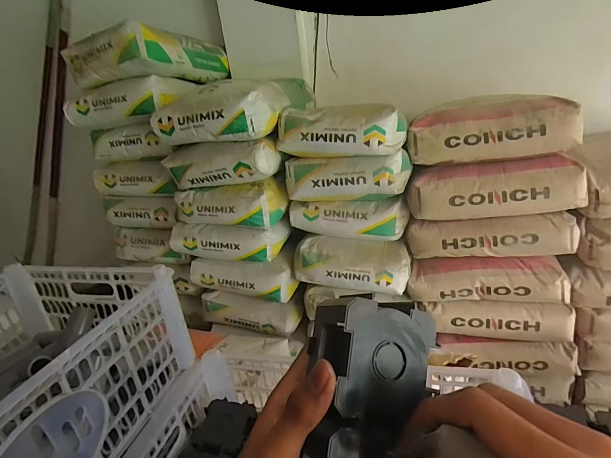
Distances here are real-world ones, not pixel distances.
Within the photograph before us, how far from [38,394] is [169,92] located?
105.7cm

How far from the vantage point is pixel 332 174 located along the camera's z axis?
3.190ft

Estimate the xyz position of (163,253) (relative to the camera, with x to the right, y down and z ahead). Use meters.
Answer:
(-0.506, 0.088, 1.238)

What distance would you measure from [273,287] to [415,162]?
56.3 cm

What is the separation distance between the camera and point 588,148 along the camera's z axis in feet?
3.177

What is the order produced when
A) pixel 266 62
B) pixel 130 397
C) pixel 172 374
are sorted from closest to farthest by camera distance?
pixel 130 397 → pixel 172 374 → pixel 266 62

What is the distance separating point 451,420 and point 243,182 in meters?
0.921

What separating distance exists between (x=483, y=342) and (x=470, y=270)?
24.2 centimetres

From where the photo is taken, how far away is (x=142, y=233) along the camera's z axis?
50.37 inches

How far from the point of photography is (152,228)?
1.252 meters

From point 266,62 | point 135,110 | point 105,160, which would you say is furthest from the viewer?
point 266,62

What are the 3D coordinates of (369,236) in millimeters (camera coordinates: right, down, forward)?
(189, 21, 1030)

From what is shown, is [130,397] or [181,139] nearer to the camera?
[130,397]

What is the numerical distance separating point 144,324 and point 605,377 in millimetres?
1241

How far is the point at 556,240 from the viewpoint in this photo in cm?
87.1

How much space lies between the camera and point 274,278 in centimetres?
109.2

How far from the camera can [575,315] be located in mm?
950

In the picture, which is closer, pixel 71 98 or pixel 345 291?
pixel 345 291

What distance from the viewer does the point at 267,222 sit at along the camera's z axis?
103.4 cm

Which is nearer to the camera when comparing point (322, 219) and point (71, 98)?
point (322, 219)

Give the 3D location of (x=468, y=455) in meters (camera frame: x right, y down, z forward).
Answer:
(0.072, 0.101, 0.154)

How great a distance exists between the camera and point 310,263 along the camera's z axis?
41.36 inches

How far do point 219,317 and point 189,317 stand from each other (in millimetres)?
195
